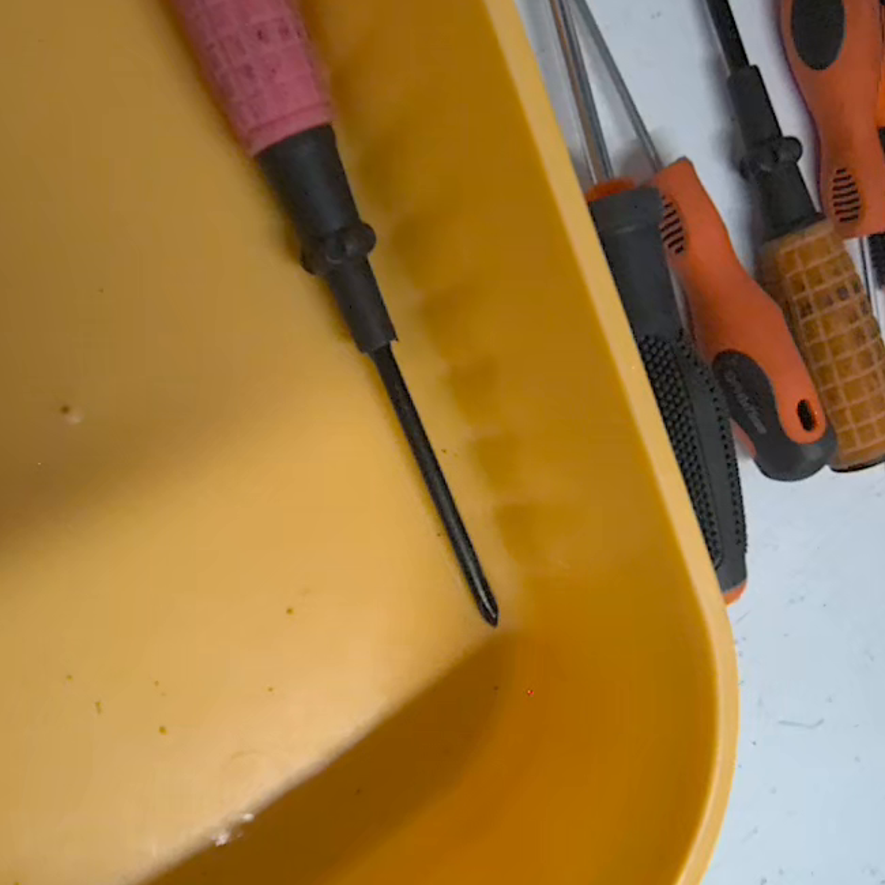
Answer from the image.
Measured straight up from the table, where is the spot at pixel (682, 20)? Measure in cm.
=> approx. 0.0 centimetres
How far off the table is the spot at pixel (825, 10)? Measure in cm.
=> approx. 1.8 centimetres
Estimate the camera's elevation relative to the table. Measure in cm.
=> approx. 19.7 centimetres
